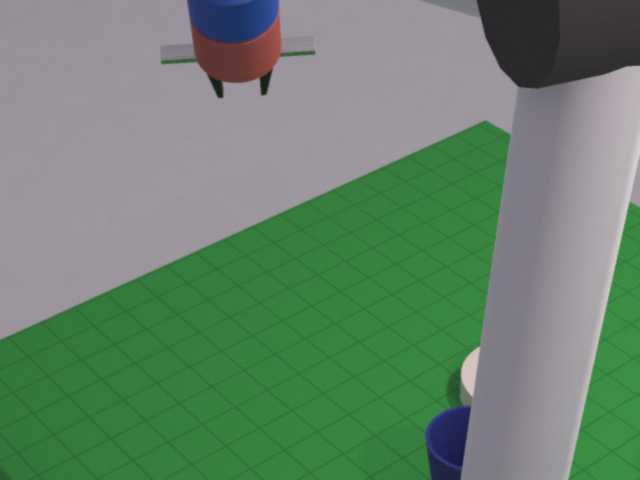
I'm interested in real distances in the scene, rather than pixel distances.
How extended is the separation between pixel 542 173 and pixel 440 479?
567 mm

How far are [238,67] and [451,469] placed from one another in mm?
350

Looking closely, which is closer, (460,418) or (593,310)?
(593,310)

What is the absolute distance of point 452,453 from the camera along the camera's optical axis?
1235 millimetres

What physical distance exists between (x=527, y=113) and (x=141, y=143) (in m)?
2.808

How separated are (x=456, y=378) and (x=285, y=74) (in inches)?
92.50

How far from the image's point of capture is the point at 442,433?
4.000 ft

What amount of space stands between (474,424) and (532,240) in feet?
0.482

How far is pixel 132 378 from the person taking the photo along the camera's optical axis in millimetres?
1392

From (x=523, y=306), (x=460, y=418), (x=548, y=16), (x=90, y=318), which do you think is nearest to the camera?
(x=548, y=16)

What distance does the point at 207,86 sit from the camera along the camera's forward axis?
11.881 feet

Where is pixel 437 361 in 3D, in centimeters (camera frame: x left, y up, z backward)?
(-11.0, -11.4, -140.6)

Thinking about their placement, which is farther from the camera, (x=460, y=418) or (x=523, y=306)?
(x=460, y=418)

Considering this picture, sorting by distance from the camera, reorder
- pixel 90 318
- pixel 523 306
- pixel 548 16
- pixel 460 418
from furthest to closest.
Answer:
pixel 90 318 → pixel 460 418 → pixel 523 306 → pixel 548 16

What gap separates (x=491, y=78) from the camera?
3.635 m

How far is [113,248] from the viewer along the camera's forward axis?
3.076 meters

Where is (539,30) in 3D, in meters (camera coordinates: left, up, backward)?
(-0.087, 0.083, -0.597)

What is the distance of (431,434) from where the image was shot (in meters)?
1.202

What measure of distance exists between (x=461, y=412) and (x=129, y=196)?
6.869 ft

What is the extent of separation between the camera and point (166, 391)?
1376 mm

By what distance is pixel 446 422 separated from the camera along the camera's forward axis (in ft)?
3.995

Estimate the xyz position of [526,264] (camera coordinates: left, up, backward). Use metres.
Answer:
(-0.096, -0.011, -0.697)

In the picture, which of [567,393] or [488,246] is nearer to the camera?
[567,393]
